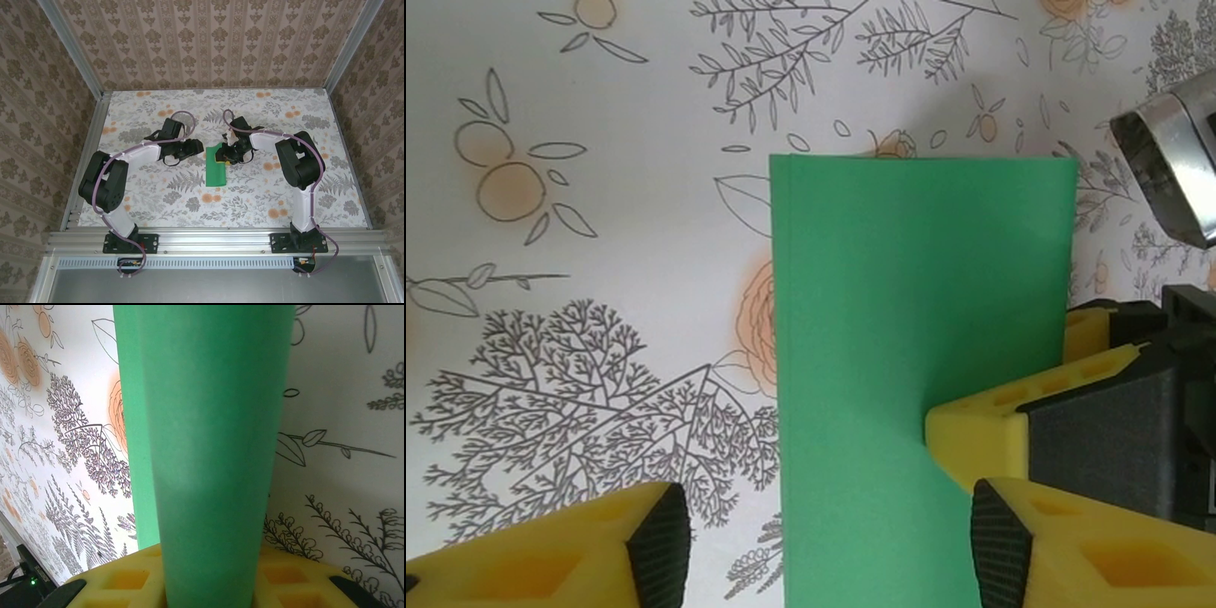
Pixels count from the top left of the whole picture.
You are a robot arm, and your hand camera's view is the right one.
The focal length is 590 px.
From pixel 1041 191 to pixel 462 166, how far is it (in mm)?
140

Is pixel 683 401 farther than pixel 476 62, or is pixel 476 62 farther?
pixel 683 401

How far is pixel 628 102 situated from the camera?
129 mm

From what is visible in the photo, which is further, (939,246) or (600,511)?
(939,246)

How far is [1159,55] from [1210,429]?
0.202m

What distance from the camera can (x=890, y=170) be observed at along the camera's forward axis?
15.9 cm

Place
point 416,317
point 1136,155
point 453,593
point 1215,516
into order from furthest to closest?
point 1136,155, point 1215,516, point 416,317, point 453,593

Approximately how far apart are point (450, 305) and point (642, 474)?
0.187 feet

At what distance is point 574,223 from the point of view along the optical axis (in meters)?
0.125

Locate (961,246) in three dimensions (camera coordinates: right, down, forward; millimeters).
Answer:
(42, -16, 165)

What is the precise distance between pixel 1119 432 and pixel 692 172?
119mm

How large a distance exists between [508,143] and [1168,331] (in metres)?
0.165

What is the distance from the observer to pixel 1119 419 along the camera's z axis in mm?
139

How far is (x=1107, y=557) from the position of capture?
70 mm

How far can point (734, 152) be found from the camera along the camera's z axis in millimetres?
146

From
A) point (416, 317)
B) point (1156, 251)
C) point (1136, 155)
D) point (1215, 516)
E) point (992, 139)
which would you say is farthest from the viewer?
point (1156, 251)

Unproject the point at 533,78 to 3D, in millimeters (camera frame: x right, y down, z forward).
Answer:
(-56, -45, 117)

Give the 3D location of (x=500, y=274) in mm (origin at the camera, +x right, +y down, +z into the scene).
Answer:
(-62, -6, 118)

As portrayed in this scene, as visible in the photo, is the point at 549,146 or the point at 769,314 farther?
the point at 769,314

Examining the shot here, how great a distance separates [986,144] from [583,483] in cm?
16.2

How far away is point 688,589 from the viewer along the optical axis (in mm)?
152

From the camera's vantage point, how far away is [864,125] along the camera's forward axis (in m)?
0.169

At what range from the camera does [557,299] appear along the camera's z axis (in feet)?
0.412
